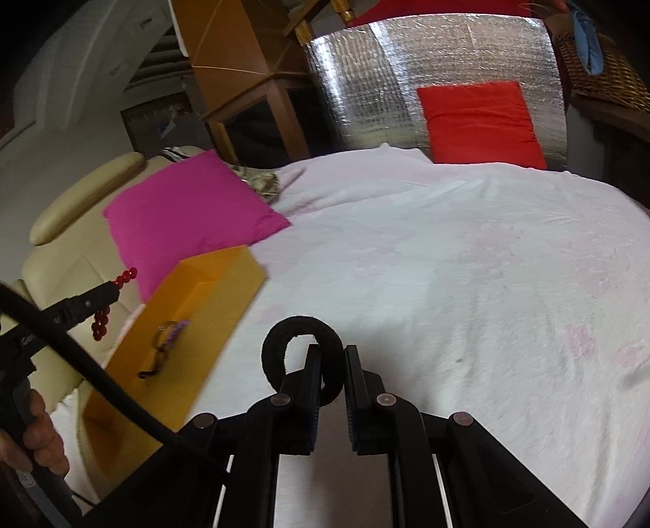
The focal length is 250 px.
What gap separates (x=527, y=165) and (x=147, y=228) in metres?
1.040

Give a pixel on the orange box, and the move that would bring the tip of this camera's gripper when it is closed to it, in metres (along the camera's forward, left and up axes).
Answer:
(219,284), offset (0.157, 0.137, 0.037)

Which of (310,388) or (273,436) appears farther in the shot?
(310,388)

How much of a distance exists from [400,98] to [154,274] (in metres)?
1.002

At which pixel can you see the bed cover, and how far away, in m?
[466,284], 0.246 m

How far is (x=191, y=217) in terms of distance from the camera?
0.471 m

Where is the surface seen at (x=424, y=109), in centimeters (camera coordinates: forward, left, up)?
(69.2, -34.6, 63.7)

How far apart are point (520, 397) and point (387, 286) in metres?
0.193

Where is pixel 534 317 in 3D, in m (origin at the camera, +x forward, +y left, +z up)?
(0.179, -0.197, -0.031)

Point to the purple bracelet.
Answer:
(178, 326)

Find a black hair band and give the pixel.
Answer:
(302, 328)

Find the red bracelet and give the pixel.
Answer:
(101, 321)

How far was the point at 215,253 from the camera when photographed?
0.374m

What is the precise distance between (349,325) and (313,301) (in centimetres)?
6.7

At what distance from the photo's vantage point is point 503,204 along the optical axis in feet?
1.116

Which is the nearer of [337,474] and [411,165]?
[337,474]

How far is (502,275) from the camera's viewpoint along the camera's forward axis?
23.4cm

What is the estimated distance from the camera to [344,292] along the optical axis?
0.303m

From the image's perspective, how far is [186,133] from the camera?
317.7 centimetres

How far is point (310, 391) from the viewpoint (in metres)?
0.084

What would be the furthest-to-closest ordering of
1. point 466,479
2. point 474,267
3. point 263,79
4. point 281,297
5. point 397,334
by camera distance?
point 263,79
point 281,297
point 474,267
point 397,334
point 466,479

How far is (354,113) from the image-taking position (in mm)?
859

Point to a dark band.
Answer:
(144, 373)
